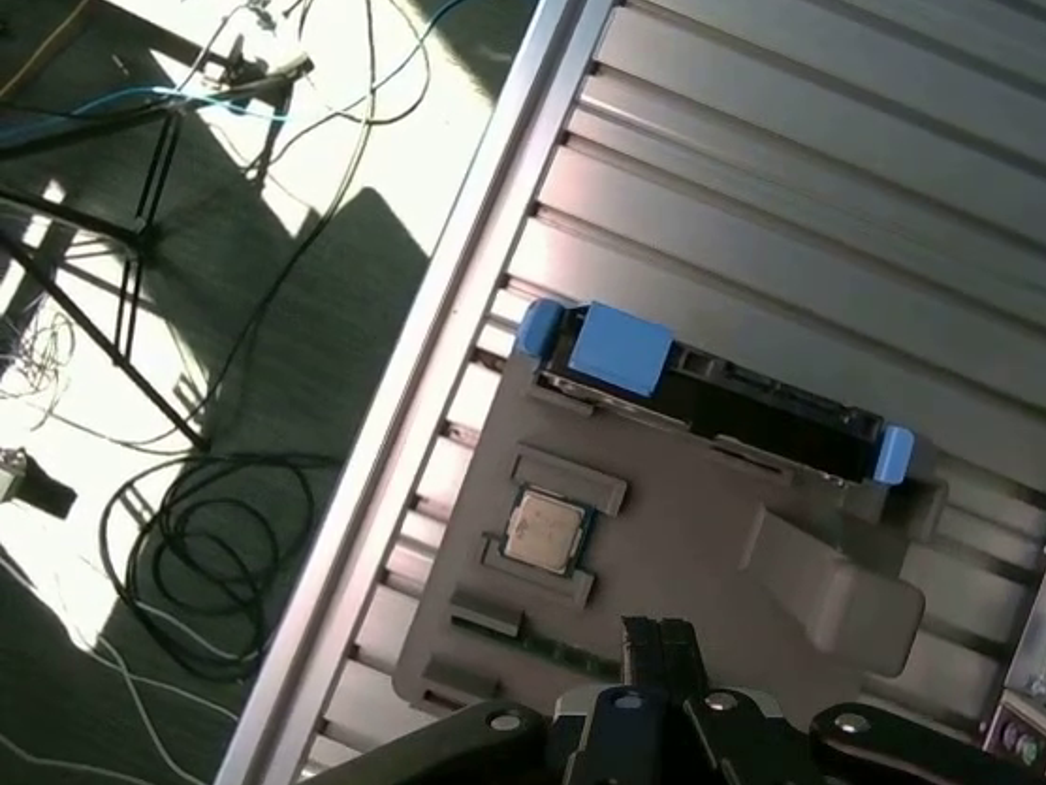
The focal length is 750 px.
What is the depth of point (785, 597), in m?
0.282
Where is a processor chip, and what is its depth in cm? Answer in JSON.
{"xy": [548, 533], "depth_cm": 35.3}
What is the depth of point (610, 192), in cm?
38.1
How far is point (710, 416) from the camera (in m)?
0.221
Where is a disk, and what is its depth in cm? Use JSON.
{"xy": [725, 396], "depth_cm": 22.1}
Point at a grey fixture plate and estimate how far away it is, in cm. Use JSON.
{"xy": [697, 544], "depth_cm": 36.5}
